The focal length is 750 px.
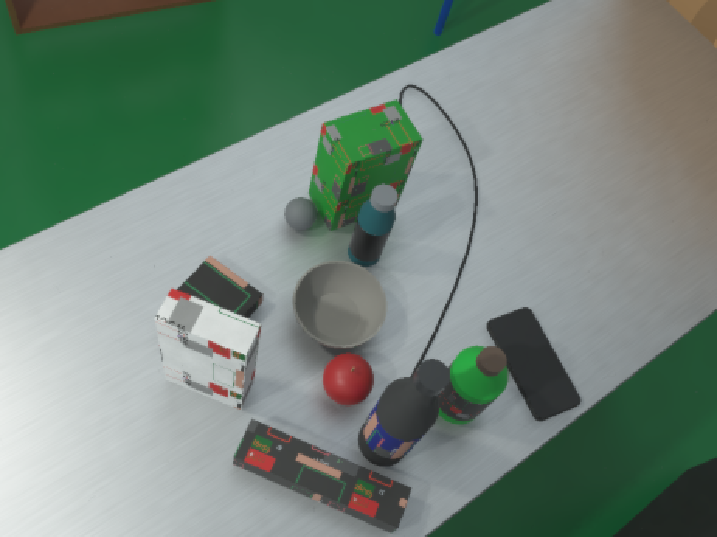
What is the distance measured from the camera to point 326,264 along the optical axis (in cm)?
92.4

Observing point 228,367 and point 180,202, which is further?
point 180,202

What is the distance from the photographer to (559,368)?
3.110ft

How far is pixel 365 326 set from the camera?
0.925 metres

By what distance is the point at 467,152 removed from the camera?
1090 mm

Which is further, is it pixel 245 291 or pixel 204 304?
pixel 245 291

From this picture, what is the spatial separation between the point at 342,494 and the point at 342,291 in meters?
0.260

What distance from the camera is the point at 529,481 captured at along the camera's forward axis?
1837mm

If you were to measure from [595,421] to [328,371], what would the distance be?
1.295 m

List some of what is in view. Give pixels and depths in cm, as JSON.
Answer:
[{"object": "box", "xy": [322, 475], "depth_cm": 80.6}, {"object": "phone", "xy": [533, 363], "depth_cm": 94.5}]

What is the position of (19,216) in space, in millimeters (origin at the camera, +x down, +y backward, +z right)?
(-135, -1934, -879)

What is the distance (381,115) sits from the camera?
2.961 ft

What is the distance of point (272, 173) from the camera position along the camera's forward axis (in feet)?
3.352

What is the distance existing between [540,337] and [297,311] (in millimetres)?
318

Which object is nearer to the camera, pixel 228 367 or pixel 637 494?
pixel 228 367

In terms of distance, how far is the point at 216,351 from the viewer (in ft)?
2.387

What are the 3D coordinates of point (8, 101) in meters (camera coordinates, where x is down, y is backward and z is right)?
(-0.467, -2.091, -0.980)

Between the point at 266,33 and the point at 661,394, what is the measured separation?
1.593 meters
